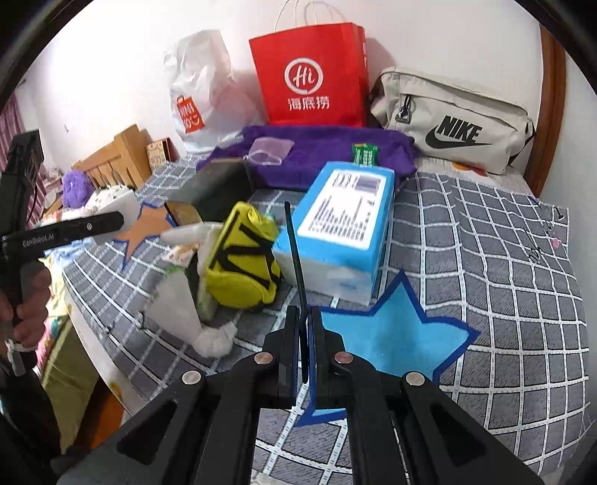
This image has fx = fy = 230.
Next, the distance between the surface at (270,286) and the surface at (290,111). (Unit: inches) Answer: Around 16.8 inches.
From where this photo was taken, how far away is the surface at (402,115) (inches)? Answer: Around 14.5 inches.
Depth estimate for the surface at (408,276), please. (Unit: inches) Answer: Around 8.8 inches.
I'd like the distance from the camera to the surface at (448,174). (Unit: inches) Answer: Around 13.5 inches.
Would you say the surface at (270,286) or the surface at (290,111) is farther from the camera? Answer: The surface at (290,111).
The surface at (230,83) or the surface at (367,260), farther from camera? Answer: The surface at (230,83).
